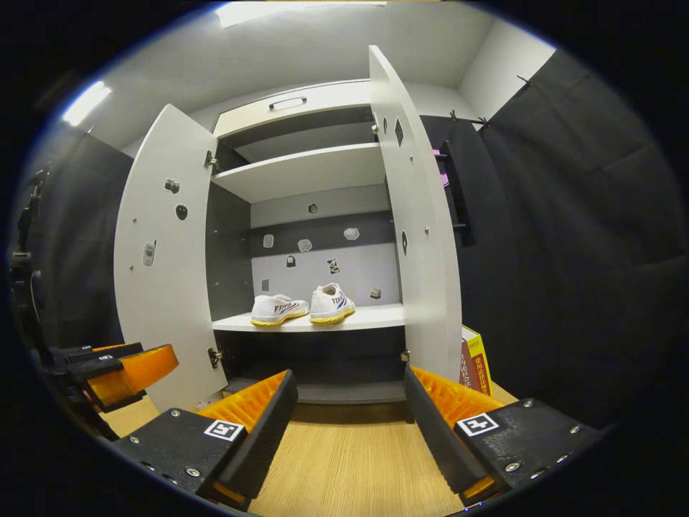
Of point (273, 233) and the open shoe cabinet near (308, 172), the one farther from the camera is point (273, 233).
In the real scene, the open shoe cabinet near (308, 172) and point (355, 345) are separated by 0.635 m, point to point.
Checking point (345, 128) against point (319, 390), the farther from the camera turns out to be point (345, 128).
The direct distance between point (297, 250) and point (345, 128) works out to 0.517 m.
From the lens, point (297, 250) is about 0.795 m away.
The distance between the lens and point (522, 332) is 0.760 m.
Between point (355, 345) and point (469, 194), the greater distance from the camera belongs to point (469, 194).
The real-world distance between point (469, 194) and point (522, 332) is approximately 0.775 m.
